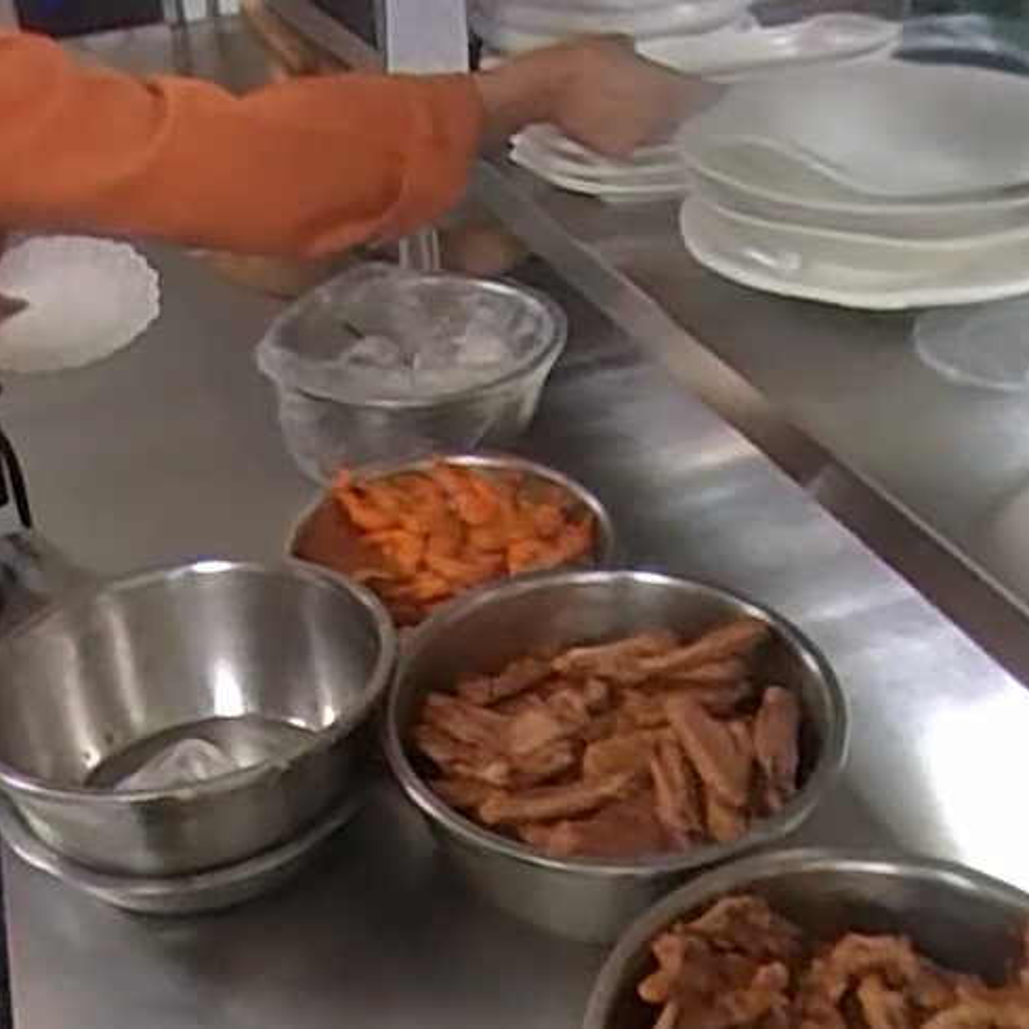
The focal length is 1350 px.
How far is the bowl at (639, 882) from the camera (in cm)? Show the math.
Endpoints: (384, 750), (847, 750)
Physical size ≈ 28.5 cm
Size in pixels = 847 − 384 = 463 px
Depth = focal length × physical size ÷ size in pixels = 1350 × 28.5 ÷ 463 = 83.1 cm
